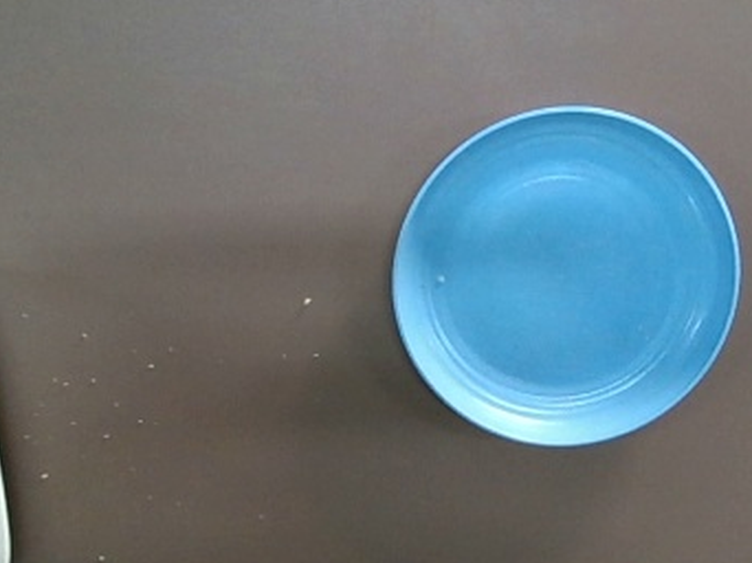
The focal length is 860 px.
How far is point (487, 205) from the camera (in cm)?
49.3
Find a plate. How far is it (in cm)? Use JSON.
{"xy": [568, 276], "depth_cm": 50.5}
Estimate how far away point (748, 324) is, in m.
0.52
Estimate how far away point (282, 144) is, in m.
0.49
